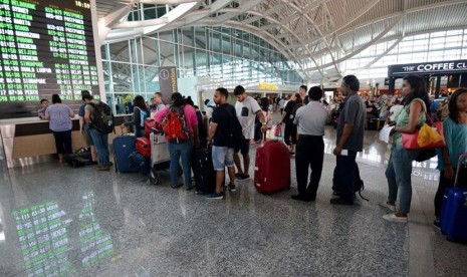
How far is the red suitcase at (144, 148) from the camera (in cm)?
442.2
